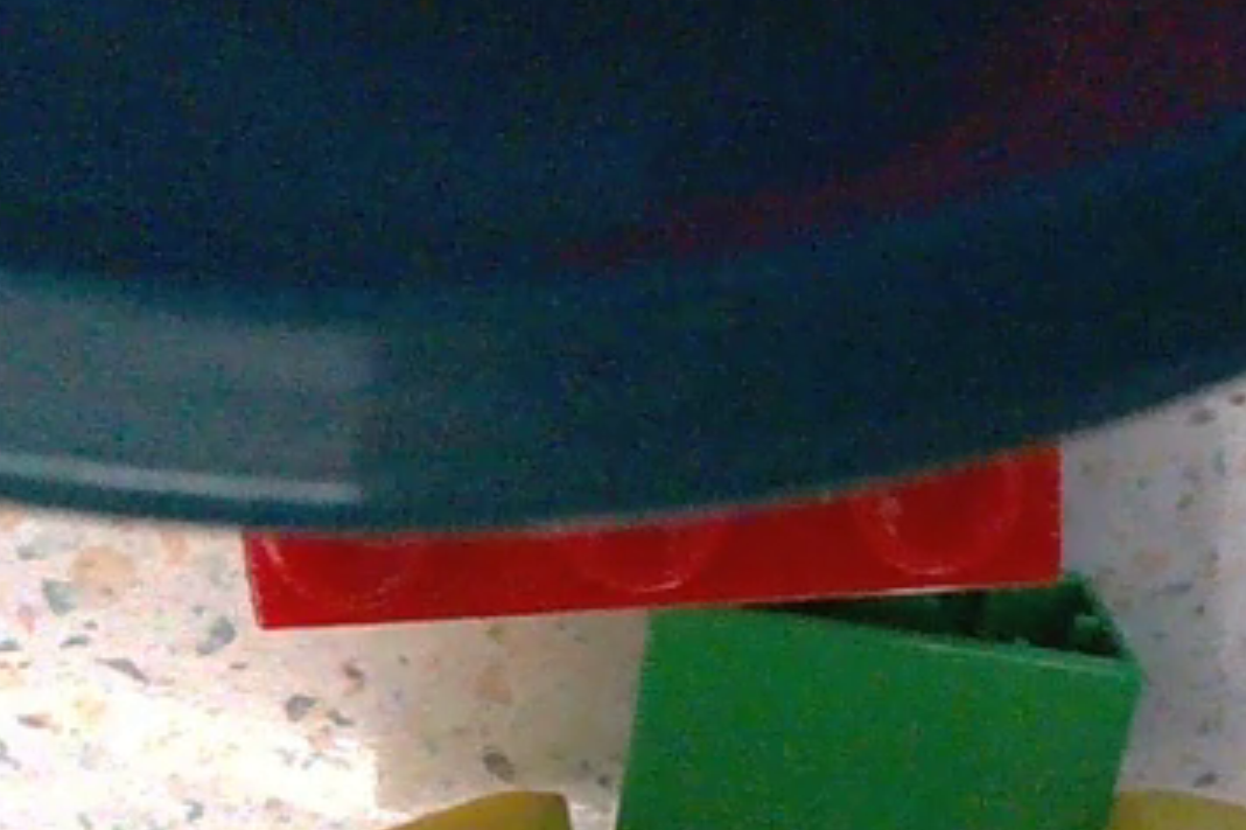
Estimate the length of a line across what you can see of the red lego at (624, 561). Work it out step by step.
True span ≈ 4.6 cm
Endpoints: (254, 603), (1058, 514)
Span in the image = √((1058 - 254)² + (603 - 514)²) = 809 px
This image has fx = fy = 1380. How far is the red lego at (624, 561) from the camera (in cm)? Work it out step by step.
Depth = focal length × true span / span in the image = 1380 × 4.6 / 809 = 7.8 cm
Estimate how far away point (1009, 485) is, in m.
0.076
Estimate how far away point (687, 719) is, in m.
0.087
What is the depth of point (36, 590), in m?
0.099
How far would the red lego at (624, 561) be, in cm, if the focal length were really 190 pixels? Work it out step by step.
Depth = focal length × true span / span in the image = 190 × 4.6 / 809 = 1.1 cm
